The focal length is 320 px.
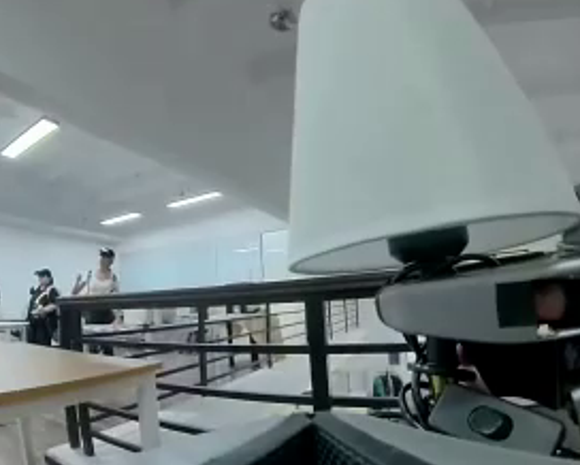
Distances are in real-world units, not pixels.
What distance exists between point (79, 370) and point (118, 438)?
41.52 inches

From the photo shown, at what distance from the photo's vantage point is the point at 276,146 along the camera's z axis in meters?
4.661

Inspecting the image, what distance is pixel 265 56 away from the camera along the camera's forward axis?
3.550 m

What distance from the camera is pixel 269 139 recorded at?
4500 millimetres

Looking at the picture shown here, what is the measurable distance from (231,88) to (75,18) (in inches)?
79.57

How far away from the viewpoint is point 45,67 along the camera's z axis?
168.2 centimetres

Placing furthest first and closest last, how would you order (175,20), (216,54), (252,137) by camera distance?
(252,137)
(216,54)
(175,20)

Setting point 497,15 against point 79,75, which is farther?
point 497,15

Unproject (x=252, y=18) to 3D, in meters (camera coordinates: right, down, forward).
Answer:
(-0.392, -2.191, 2.982)

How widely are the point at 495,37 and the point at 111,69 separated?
4.055m

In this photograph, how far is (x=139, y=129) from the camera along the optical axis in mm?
2471

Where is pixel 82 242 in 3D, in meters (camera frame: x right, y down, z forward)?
(-4.864, 0.163, 6.842)

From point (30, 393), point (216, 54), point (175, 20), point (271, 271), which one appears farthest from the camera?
point (271, 271)

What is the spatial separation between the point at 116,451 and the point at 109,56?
2737mm

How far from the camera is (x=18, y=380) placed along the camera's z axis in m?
0.716

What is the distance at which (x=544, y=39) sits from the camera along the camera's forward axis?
2.997m

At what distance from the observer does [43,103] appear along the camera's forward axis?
1.756 meters

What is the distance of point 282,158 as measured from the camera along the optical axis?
15.837ft

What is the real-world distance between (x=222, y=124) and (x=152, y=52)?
1.147 m

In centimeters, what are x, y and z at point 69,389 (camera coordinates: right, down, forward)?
(-62.8, 43.0, 74.9)

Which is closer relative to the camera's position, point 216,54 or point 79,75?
point 79,75

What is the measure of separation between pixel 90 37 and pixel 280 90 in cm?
258.1

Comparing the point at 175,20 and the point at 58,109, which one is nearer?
the point at 58,109
